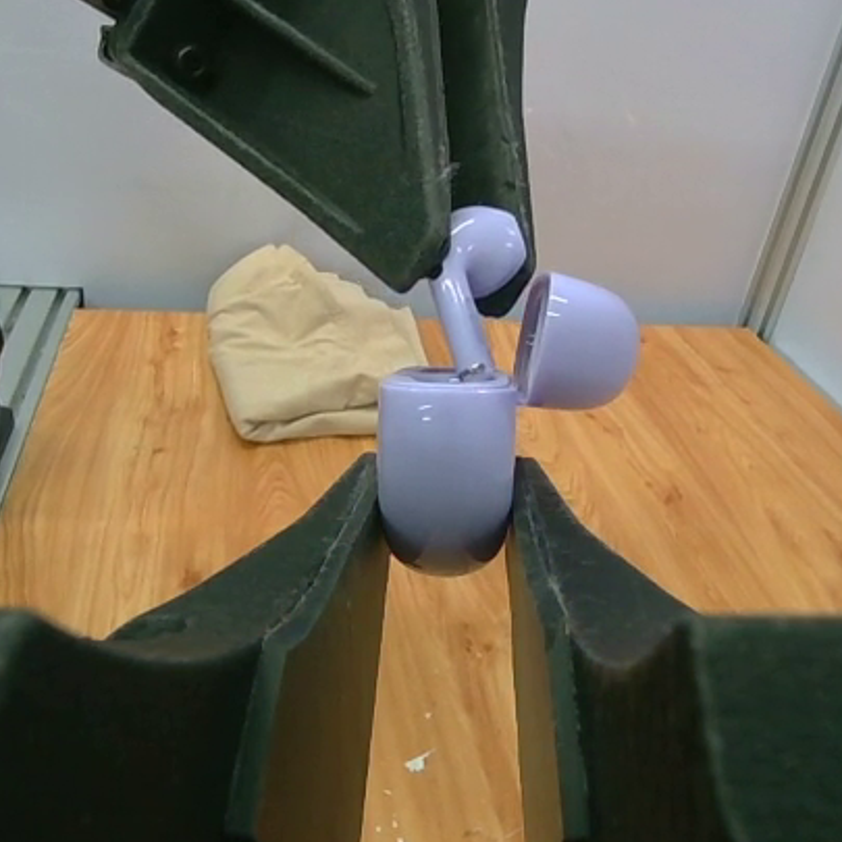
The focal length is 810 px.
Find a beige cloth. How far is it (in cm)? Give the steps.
Location: (304, 344)
Opposite edges: (210, 348), (417, 333)
Apparent size = √((417 - 210)² + (348 - 333)²) = 208 px
Physical size ≈ 18.4 cm
Distance from the camera = focal length × physical size / apparent size = 810 × 18.4 / 208 = 71.7 cm
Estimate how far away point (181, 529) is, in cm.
50.9
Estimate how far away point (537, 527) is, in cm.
10.6
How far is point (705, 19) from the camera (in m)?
0.766
